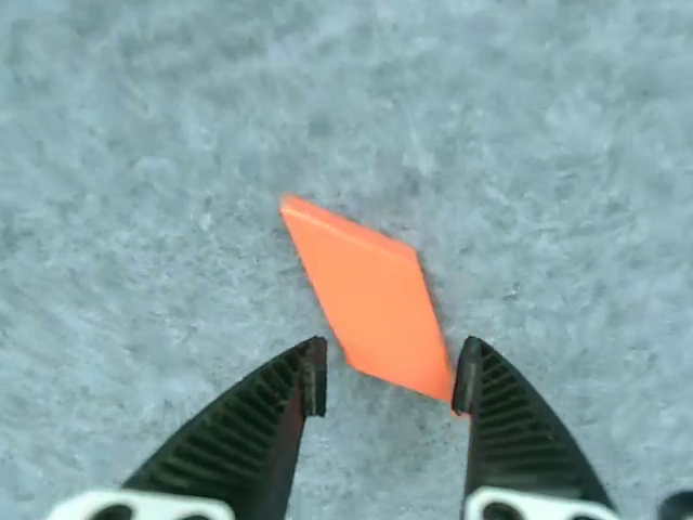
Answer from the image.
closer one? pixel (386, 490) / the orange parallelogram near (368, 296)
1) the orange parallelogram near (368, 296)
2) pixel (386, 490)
1

